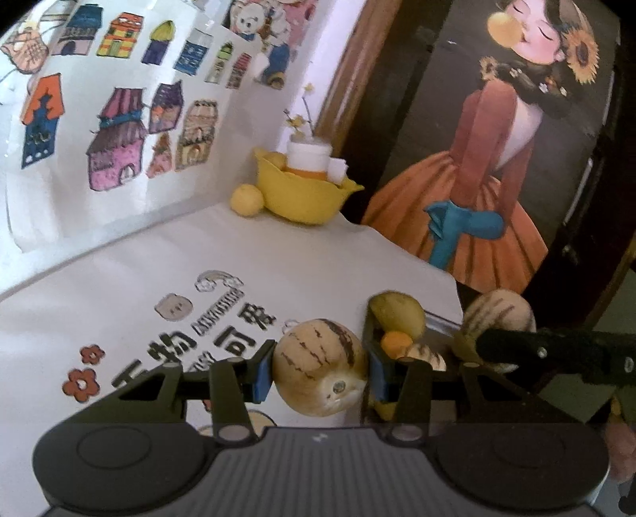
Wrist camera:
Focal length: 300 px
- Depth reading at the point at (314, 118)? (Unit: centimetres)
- The depth of the point at (314, 118) is 59.7 cm.
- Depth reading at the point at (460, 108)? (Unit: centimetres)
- The depth of the point at (460, 108) is 67.0 cm.
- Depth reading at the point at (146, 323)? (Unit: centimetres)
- The depth of the point at (146, 323) is 22.9 cm.
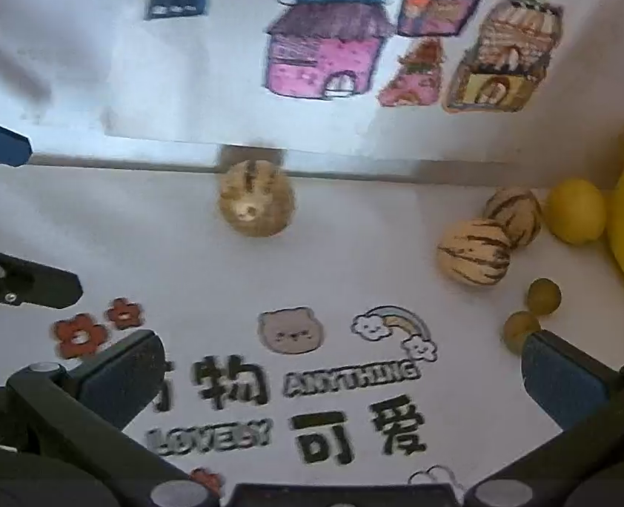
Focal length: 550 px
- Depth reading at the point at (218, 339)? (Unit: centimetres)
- The depth of the point at (218, 339) is 31.6 cm.
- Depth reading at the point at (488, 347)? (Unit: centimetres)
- The depth of the point at (488, 347) is 36.5 cm.
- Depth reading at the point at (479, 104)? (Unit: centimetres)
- The depth of the point at (479, 104) is 39.9 cm.
